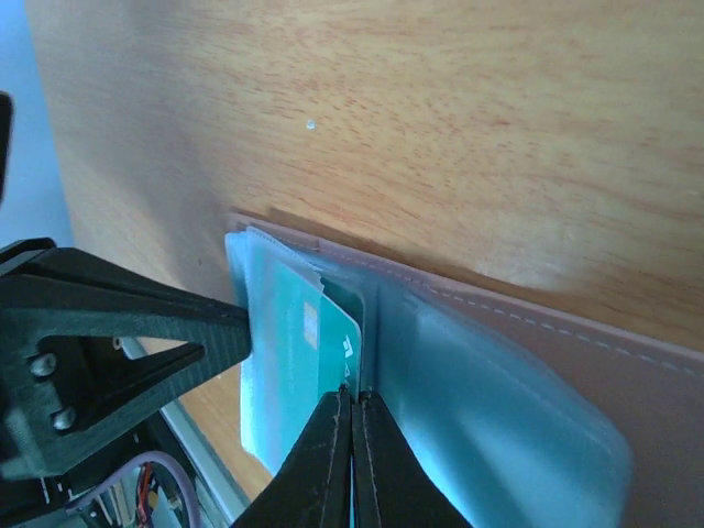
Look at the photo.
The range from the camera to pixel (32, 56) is 46.5 cm.
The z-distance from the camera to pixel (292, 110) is 12.3 cm.
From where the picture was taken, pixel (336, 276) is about 11.3 cm away.
